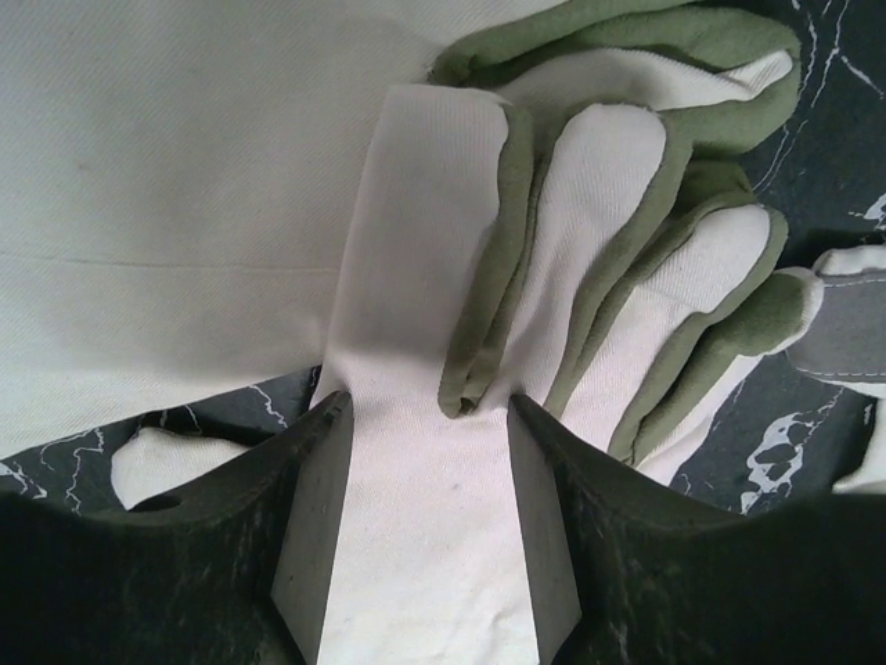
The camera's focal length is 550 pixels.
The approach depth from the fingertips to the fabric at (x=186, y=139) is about 1.7 centimetres.
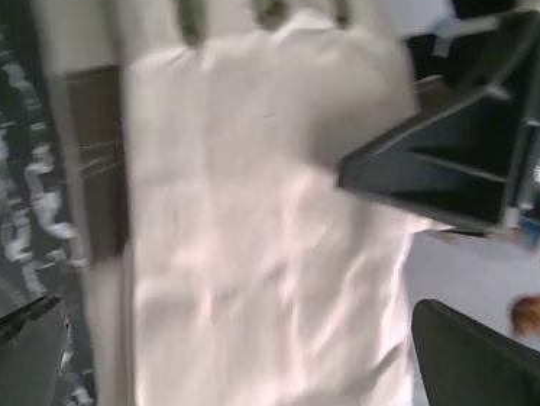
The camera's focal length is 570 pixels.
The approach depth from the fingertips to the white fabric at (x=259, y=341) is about 3.2 centimetres.
